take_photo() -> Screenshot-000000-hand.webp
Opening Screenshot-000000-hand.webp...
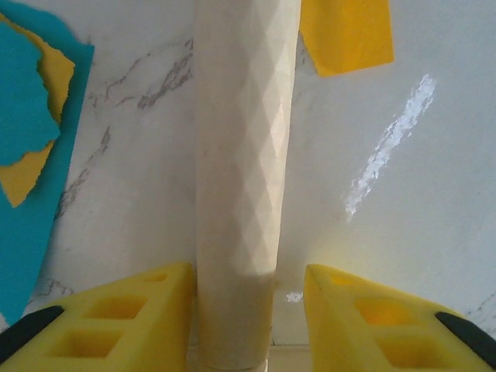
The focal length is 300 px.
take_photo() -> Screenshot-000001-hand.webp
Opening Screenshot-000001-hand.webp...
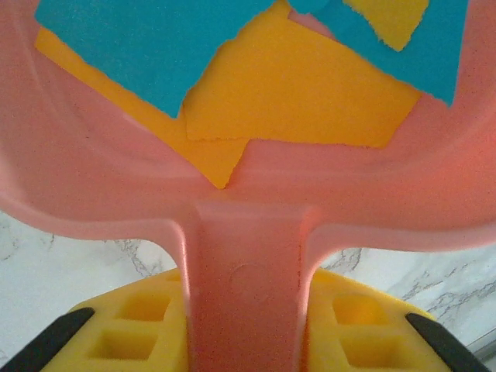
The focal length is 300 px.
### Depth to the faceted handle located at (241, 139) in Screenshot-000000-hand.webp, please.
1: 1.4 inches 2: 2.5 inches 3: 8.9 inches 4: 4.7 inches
2: 2.5 inches

